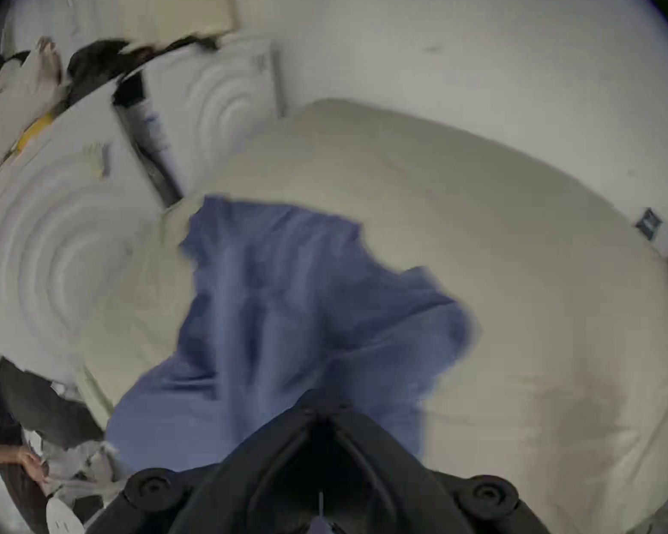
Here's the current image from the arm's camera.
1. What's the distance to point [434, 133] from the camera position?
27.6 inches
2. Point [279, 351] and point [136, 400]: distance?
9.9 inches
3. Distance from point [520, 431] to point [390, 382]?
8.2 inches
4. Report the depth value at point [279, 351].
11.1 inches
